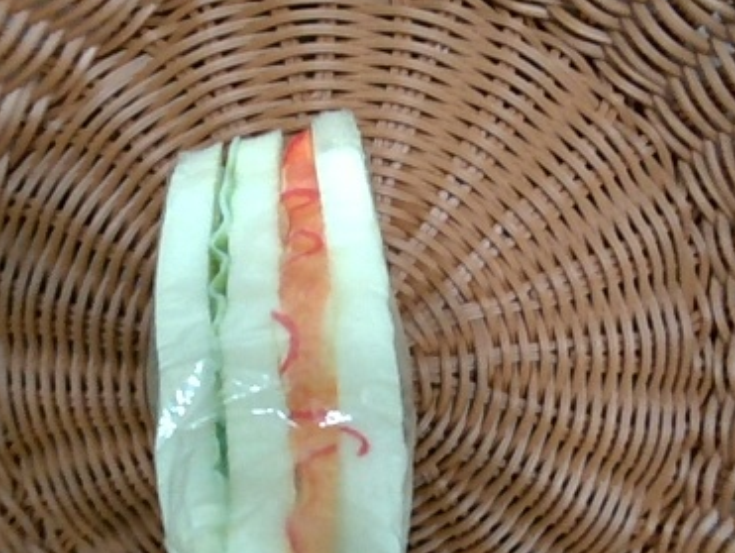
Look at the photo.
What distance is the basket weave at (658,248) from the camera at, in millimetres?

223 mm.

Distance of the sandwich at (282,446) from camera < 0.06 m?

Nope.

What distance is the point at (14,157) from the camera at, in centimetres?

21.9 cm.

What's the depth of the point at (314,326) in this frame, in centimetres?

14.3 cm.

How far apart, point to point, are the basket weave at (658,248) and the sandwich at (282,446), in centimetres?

13.9 cm.

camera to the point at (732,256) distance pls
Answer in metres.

0.218 m.

